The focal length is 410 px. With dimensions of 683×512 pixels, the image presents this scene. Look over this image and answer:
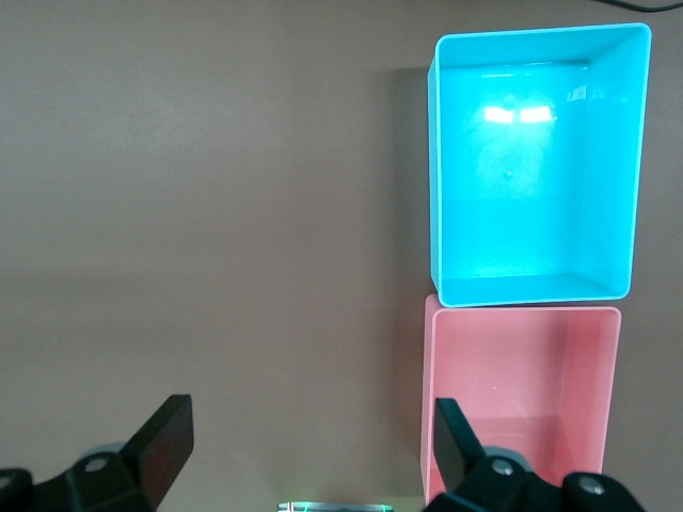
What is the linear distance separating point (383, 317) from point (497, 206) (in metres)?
0.232

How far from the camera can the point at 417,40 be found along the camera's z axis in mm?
554

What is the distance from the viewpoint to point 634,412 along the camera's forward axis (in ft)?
2.119

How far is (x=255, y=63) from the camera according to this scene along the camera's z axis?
561 millimetres

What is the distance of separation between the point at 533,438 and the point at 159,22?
827 mm

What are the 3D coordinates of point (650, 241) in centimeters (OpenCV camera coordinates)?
(44.8, -2.4, 59.8)

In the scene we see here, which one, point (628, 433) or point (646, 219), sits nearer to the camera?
point (646, 219)

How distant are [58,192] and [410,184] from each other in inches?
20.12

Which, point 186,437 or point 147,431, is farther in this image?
point 186,437

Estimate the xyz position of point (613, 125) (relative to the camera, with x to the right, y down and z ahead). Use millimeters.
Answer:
(341, -168, 518)

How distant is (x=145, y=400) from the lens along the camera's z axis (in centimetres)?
65.4

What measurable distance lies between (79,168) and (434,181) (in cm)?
50.2

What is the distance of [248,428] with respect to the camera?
660 mm

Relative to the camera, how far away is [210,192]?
0.594 meters

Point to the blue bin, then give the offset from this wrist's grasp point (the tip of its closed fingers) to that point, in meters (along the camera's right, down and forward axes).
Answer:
(536, 35), offset (0.228, -0.311, 0.299)

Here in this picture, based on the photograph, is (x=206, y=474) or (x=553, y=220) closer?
(x=553, y=220)

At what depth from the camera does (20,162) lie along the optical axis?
0.589 metres

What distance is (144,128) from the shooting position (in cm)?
57.9
